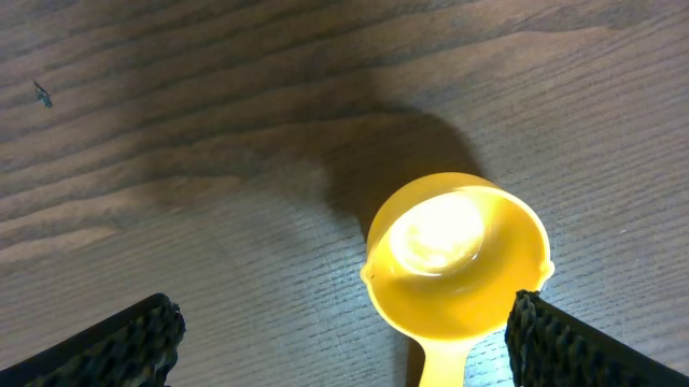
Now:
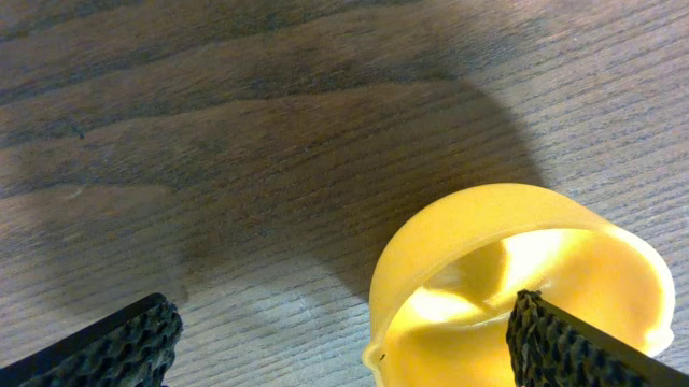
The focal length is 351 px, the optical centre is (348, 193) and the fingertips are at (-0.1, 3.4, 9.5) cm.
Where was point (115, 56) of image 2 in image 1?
[214, 98]
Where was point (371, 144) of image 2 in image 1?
[369, 151]
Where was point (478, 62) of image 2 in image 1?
[436, 100]
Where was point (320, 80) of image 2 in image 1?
[336, 111]
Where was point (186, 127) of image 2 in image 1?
[253, 140]
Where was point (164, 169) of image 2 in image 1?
[238, 166]
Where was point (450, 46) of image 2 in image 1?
[417, 91]
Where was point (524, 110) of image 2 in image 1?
[468, 129]
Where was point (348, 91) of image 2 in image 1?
[353, 118]
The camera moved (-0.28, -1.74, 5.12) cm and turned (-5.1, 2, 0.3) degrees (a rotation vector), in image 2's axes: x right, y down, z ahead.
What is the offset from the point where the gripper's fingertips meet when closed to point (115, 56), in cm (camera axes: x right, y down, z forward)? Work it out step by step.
In image 1: (214, 98)
Lens distortion: small
Corrected for the turn = (214, 98) rotated by (5.1, -2, -0.3) degrees = (195, 63)
Parallax in x = 195 - 115 = 80 px
Pixels from centre = 195 - 348 = -153 px
Depth = (focal length * move right - pixels from centre * move ahead) / parallax = (351 * (-0.28) - (-153) * 5.12) / 80 = (-98.28 - (-783.36)) / 80 = 685.08 / 80 = 8.6 cm
Right of the camera = (x - centre x) * depth / focal length = (115 - 348) * 8.6 / 351 = -5.7 cm
Down from the camera = (y - centre y) * depth / focal length = (56 - 193) * 8.6 / 351 = -3.4 cm
Offset = (right, down, depth) - fingertips = (-5.7, -3.4, 8.6) - (-0.1, 3.4, 9.5) = (-5.6, -6.8, -0.9) cm
Between the fingers? no
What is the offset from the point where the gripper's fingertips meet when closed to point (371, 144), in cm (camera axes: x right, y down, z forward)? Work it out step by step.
In image 1: (369, 151)
Lens distortion: small
Corrected for the turn = (369, 151) rotated by (5.1, -2, -0.3) degrees = (357, 119)
Parallax in y = 119 - 144 = -25 px
Pixels from centre = 119 - 193 = -74 px
Depth = (focal length * move down - pixels from centre * move ahead) / parallax = (351 * (-1.74) - (-74) * 5.12) / (-25) = (-610.74 - (-378.88)) / (-25) = -231.86 / (-25) = 9.3 cm
Right of the camera = (x - centre x) * depth / focal length = (371 - 348) * 9.3 / 351 = 0.6 cm
Down from the camera = (y - centre y) * depth / focal length = (144 - 193) * 9.3 / 351 = -1.3 cm
Offset = (right, down, depth) - fingertips = (0.6, -1.3, 9.3) - (-0.1, 3.4, 9.5) = (0.7, -4.7, -0.2) cm
Between the fingers? no
